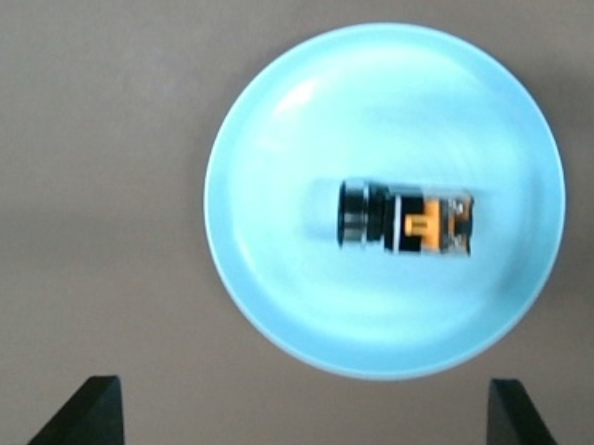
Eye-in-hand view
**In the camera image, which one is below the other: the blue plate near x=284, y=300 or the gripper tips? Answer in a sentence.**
In the camera image, the gripper tips are below the blue plate near x=284, y=300.

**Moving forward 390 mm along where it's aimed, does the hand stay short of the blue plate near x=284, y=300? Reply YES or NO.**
NO

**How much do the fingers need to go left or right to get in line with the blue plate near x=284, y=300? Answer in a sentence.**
The lateral shift required before the jaws line up with the blue plate near x=284, y=300 is 23 mm left.

